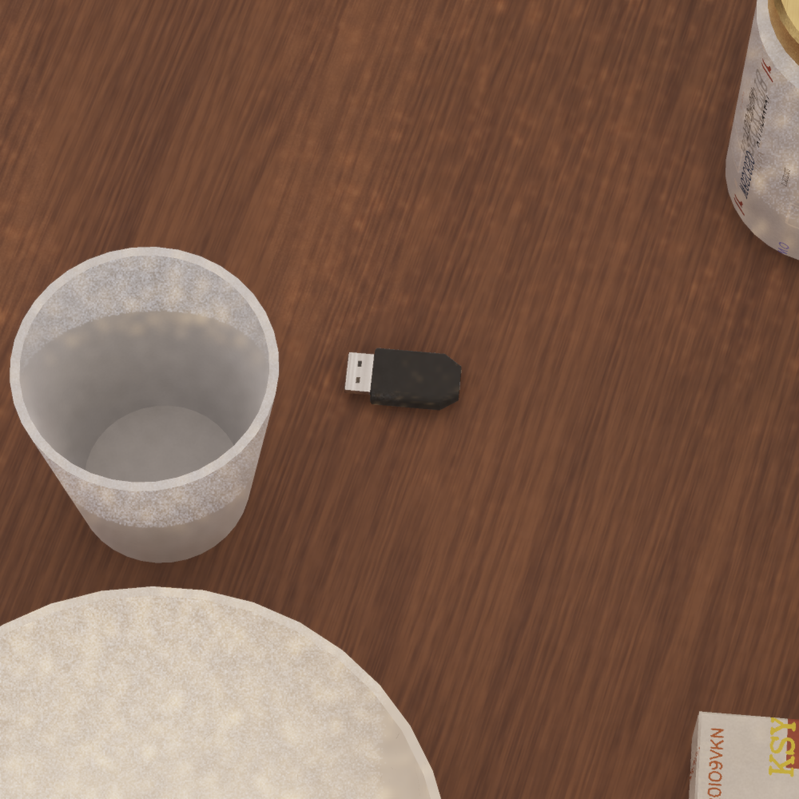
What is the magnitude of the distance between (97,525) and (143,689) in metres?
0.06

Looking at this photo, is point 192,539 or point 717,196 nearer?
point 192,539

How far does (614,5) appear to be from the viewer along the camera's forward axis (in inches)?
46.35

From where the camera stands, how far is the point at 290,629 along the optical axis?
1.02 metres

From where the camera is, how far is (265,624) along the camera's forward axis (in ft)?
3.35

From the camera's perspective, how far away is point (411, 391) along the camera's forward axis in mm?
1105

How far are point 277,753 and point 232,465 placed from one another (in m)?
0.10

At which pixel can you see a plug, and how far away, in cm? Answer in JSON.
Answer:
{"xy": [404, 378], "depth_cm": 110.7}

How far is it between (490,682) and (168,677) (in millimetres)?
107

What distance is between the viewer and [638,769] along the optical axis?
41.73 inches

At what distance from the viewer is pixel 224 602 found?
1.02 metres

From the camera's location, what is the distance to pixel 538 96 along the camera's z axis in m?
1.16

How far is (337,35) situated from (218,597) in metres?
0.25

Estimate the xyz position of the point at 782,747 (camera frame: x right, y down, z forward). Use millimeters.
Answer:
(121, 110, 1033)

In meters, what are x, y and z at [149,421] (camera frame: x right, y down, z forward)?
(-0.084, 0.007, 1.106)

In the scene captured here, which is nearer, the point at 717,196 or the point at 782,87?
the point at 782,87

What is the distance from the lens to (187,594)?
3.350 feet

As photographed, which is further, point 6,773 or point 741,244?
point 741,244
